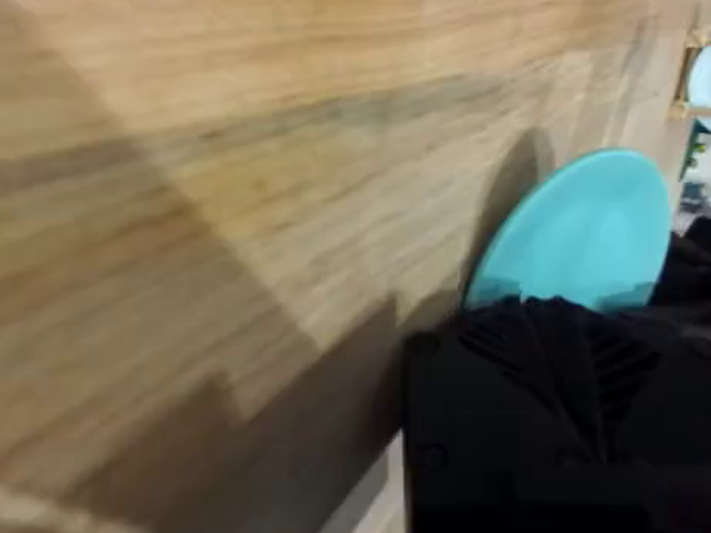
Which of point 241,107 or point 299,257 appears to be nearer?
point 241,107

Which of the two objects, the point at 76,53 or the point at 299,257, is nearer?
the point at 76,53

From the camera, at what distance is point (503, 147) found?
186mm

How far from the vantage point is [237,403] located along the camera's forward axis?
10.4 cm

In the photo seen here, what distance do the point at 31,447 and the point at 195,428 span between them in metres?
0.028

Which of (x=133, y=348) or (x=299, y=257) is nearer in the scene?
(x=133, y=348)

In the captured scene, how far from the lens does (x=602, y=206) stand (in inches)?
7.67

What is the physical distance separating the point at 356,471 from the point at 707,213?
9.250 feet

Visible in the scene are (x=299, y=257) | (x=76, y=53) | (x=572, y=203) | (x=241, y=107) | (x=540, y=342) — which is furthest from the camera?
(x=572, y=203)

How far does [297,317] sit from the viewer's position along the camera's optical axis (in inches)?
4.46

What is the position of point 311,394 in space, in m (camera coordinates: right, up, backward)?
(-0.010, -0.028, -0.125)

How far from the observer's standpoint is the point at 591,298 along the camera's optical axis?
20.8 centimetres

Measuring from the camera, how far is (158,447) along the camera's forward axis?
0.091m

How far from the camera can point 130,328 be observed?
0.265ft

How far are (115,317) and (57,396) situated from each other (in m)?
0.012

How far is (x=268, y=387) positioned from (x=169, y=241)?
0.040m

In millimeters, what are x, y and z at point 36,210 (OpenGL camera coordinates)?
(-36, 6, -66)

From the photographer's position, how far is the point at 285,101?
95 mm

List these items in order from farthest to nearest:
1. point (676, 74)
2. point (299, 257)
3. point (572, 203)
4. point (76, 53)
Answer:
point (676, 74) > point (572, 203) > point (299, 257) > point (76, 53)

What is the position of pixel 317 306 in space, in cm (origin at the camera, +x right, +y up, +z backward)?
(-0.8, -0.8, -11.8)

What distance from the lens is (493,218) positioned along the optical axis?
17.6 cm

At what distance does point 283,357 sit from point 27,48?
0.225 feet

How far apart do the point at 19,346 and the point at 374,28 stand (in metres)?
0.083
